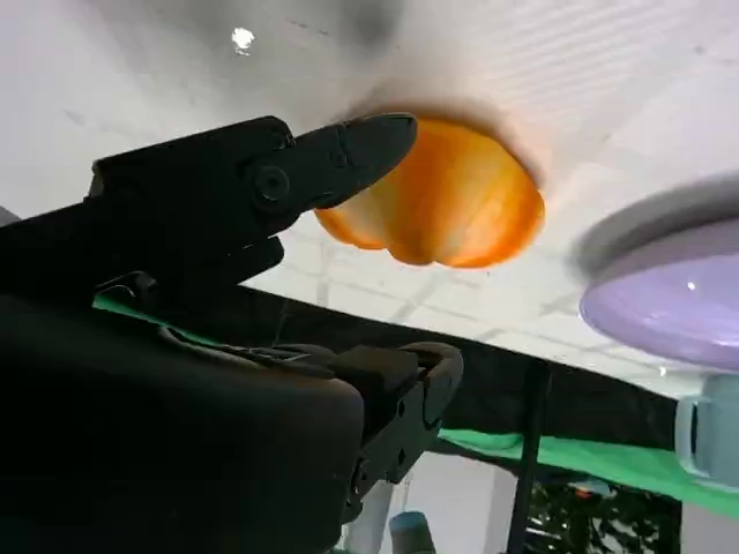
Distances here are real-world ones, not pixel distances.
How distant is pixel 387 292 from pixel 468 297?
0.249 feet

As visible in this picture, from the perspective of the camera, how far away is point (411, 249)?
0.177 metres

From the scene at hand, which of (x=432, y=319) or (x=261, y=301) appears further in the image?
(x=261, y=301)

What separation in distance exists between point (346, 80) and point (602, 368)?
1.470 feet

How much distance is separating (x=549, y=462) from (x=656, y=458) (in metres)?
0.169

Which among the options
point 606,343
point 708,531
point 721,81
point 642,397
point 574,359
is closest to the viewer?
point 721,81

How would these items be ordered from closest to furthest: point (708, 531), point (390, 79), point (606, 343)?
point (390, 79)
point (606, 343)
point (708, 531)

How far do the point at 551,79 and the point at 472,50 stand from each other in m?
0.027

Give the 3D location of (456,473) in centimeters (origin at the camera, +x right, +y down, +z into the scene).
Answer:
(39.0, 86.4, 202.1)

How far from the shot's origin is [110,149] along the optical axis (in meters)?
0.262

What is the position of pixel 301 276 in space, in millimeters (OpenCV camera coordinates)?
(-63, -5, 424)

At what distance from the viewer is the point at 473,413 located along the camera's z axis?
72.7cm

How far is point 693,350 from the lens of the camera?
0.292m

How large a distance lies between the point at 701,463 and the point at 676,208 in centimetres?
30.2

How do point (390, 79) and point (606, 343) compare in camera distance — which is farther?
point (606, 343)

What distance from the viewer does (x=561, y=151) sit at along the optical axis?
6.85 inches

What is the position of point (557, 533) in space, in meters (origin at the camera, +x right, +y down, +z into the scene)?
(1.447, 1.953, 3.459)

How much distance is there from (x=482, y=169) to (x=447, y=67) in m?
0.037

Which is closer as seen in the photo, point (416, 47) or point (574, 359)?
point (416, 47)

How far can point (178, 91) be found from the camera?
0.641 feet

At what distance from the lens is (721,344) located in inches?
11.27

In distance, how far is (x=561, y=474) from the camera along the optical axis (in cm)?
117.1

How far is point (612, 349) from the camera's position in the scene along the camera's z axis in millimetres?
411
